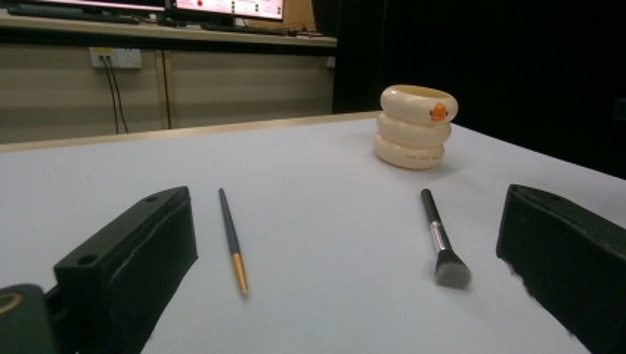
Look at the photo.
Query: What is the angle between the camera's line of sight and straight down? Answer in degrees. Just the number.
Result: 65
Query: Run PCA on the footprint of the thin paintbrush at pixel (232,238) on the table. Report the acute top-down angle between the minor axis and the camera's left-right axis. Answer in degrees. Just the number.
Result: 23
